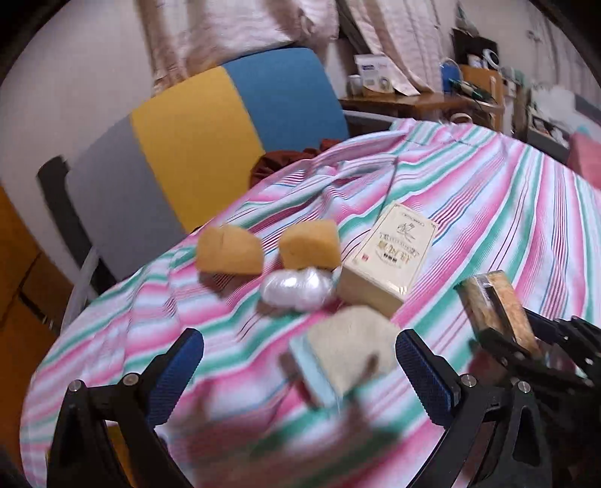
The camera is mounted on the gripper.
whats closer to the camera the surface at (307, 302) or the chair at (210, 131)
surface at (307, 302)

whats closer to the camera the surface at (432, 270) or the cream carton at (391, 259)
cream carton at (391, 259)

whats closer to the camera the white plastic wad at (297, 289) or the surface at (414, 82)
white plastic wad at (297, 289)

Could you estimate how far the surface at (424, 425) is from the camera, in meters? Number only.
0.113

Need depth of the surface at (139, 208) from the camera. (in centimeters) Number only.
65.4

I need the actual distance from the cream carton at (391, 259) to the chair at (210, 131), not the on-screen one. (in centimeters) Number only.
74.3

